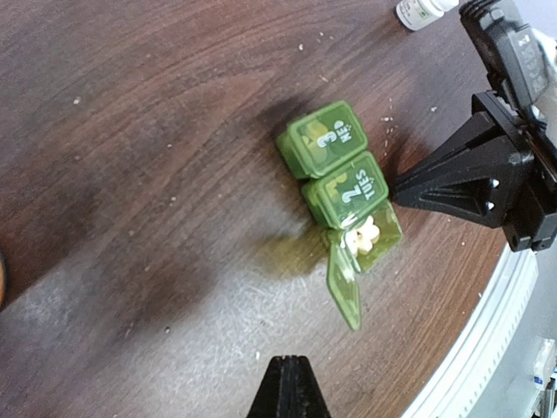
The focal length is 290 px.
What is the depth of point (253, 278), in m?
0.148
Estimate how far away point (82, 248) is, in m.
0.113
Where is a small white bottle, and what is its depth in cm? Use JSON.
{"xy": [416, 13], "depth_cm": 18.3}
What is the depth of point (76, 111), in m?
0.110
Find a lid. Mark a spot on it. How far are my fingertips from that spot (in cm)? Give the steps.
Where the fingertips would meet: at (289, 370), depth: about 9.3 cm
Lid: at (329, 135), depth: about 13.6 cm
Ahead = object depth - fingertip depth = 13.6 - 9.3 = 4.3 cm
Right of the fingertips: about 2.0 cm
Down from the fingertips: about -9.3 cm
Total distance = sqrt(ahead^2 + right^2 + down^2) = sqrt(4.3^2 + 2.0^2 + (-9.3)^2) = 10.4 cm
